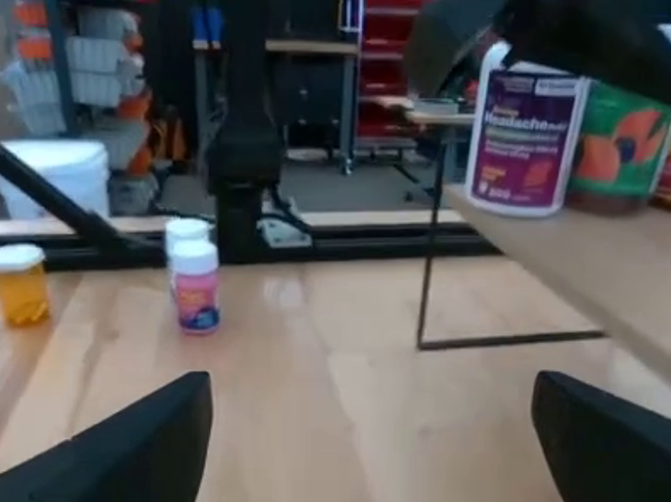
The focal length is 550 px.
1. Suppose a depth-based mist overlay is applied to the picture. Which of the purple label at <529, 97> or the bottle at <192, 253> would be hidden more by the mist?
the bottle
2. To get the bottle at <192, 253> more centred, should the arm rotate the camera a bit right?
no
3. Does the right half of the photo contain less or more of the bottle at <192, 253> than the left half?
less
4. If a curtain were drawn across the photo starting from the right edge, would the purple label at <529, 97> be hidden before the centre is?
yes
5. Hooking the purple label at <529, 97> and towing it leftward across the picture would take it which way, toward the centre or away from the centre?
toward the centre
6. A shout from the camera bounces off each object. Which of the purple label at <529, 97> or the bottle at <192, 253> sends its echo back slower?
the bottle
